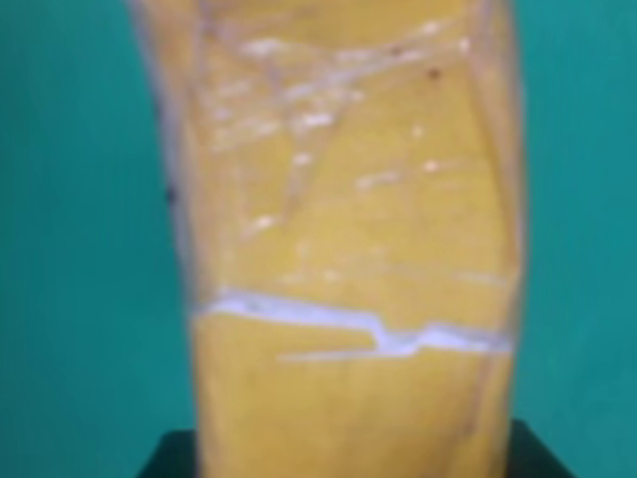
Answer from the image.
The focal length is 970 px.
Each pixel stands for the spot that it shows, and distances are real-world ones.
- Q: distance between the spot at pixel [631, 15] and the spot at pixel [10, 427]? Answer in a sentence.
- Between the spot at pixel [631, 15] and the spot at pixel [10, 427], the distance is 0.23 m.
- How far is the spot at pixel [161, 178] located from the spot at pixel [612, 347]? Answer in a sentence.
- A string stretched from the spot at pixel [161, 178] to the spot at pixel [612, 347] would measure 0.15 m.
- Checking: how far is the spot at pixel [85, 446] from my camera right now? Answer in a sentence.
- Judging by eye, the spot at pixel [85, 446] is 0.31 m from the camera.
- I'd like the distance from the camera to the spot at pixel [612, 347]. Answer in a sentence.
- The estimated depth of the spot at pixel [612, 347] from the camera is 0.32 m.
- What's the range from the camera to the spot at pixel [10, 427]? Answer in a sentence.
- The estimated depth of the spot at pixel [10, 427] from the camera is 0.31 m.
